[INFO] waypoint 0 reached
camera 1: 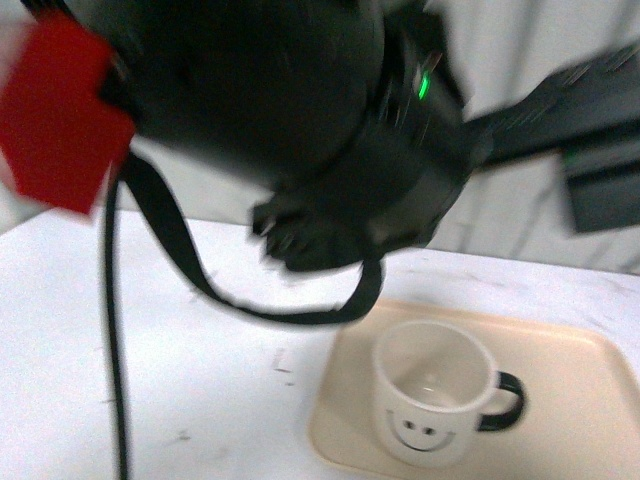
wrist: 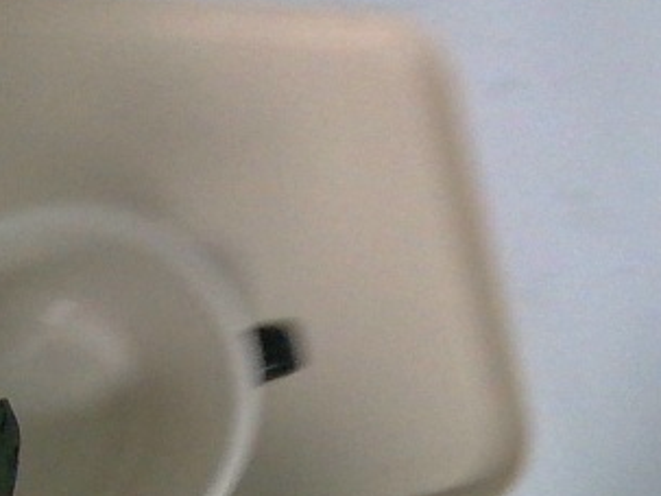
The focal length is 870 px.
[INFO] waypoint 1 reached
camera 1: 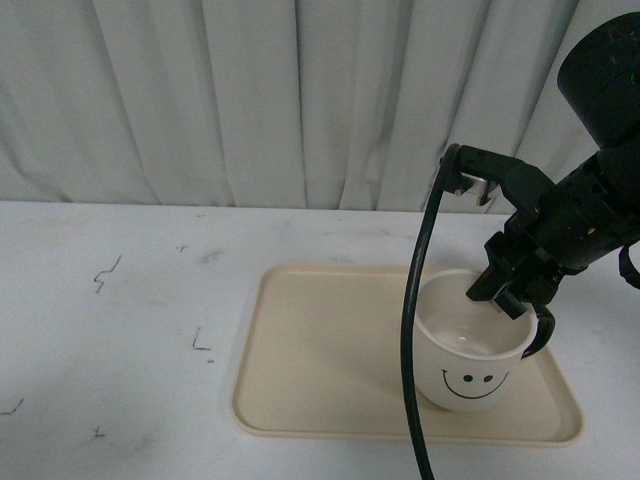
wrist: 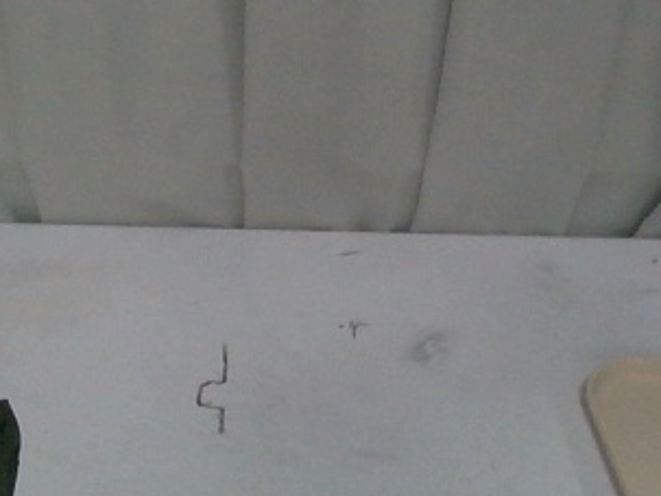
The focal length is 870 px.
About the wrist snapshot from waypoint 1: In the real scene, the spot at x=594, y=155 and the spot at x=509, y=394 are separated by nineteen centimetres, point to point.
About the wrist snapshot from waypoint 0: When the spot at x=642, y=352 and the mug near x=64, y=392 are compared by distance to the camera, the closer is the mug near x=64, y=392.
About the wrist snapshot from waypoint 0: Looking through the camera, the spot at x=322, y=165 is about thirty-eight centimetres away.
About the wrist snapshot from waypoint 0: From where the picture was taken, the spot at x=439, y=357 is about thirty-eight centimetres away.
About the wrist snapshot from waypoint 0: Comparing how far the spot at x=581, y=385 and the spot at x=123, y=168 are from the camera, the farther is the spot at x=581, y=385.
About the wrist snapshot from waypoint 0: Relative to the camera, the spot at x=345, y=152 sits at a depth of thirty-nine centimetres.
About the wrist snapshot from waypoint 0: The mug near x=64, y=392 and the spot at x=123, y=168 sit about nine centimetres from each other.
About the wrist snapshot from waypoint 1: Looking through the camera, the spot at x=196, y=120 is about fifty-five centimetres away.
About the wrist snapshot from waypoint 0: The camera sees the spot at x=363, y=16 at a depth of forty-two centimetres.
